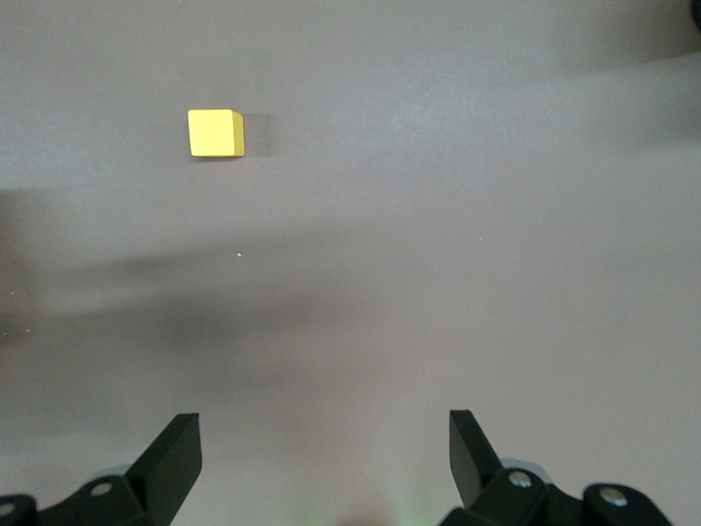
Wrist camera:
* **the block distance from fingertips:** 393 mm
